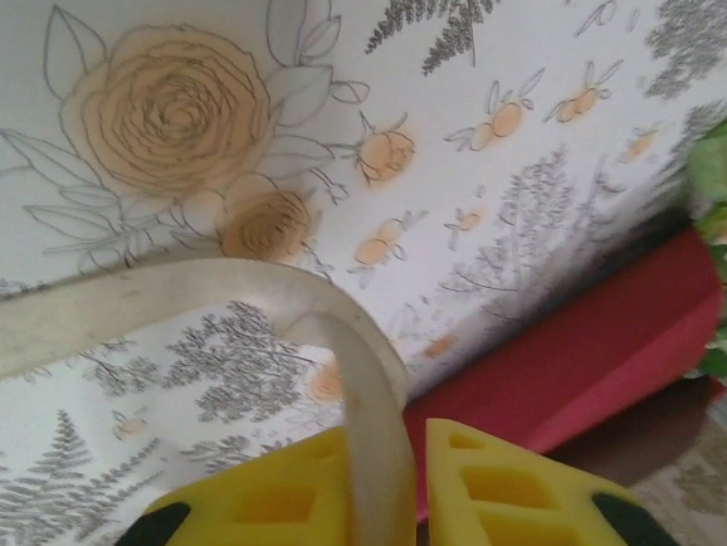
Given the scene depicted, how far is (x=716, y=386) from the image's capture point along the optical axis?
266mm

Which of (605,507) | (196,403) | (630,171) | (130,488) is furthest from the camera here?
(630,171)

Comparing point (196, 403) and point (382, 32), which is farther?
point (196, 403)

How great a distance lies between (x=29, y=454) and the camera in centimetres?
15.7

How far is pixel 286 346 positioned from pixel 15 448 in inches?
3.44

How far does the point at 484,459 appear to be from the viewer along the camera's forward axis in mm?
74

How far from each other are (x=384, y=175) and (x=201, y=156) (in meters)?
0.055

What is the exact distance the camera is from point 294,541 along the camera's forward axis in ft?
0.192

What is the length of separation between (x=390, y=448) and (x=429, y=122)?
9.6 centimetres

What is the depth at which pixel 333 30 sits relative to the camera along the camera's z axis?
106 millimetres

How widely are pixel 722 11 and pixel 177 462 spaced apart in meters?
0.272

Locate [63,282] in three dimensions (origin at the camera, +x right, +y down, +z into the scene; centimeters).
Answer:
(-7.2, 0.2, 11.9)

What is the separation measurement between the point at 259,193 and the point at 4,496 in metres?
0.137

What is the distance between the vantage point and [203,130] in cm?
10.8

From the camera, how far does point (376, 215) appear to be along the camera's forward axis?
0.157m

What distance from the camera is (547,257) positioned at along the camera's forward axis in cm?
24.4

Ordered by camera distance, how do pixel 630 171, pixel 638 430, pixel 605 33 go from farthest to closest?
pixel 638 430
pixel 630 171
pixel 605 33

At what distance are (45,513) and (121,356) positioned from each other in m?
0.088

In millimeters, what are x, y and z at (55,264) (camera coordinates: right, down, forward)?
(-71, -2, 114)

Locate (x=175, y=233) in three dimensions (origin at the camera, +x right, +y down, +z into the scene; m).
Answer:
(-0.047, -0.010, 0.124)

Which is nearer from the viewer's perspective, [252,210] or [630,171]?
[252,210]

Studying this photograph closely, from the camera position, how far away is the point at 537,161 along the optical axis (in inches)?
7.08

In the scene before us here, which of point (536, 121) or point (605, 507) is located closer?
point (605, 507)
